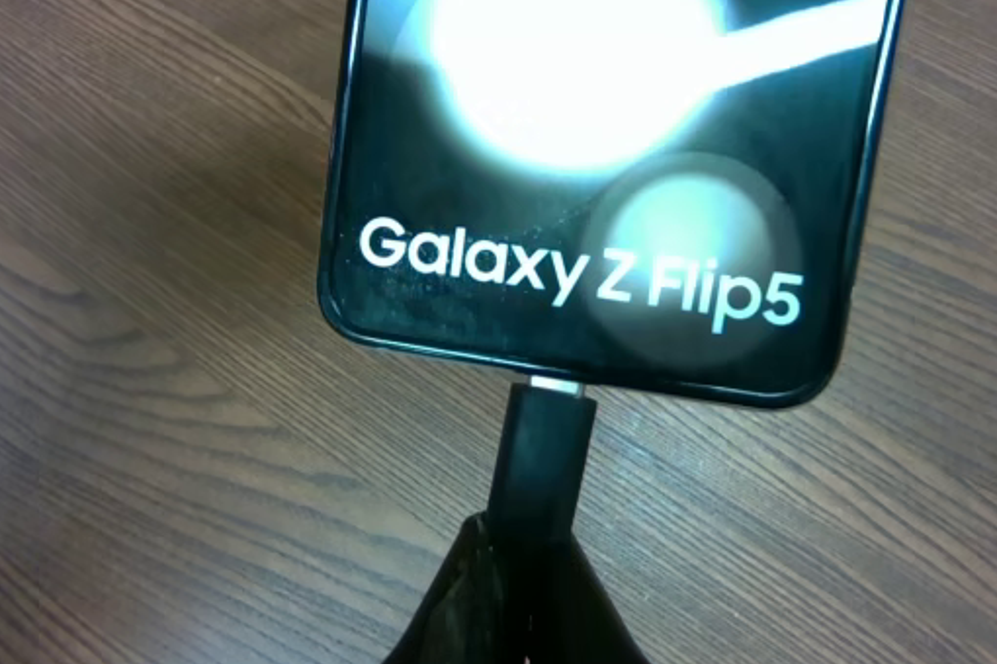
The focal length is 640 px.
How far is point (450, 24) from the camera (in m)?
0.08
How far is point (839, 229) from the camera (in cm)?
7.7
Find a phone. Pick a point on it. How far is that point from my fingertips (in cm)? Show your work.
Where the fingertips would meet: pixel (532, 556), depth ≈ 9.5 cm
Phone: pixel (606, 139), depth ≈ 7.7 cm
Forward = object depth - fingertip depth = 7.7 - 9.5 = -1.8 cm
Right of the fingertips ≈ 0.9 cm
Down from the fingertips ≈ -5.7 cm
Distance = √(forward² + right² + down²) = √((-1.8)² + 0.9² + (-5.7)²) = 6.0 cm
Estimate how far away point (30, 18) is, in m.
0.38
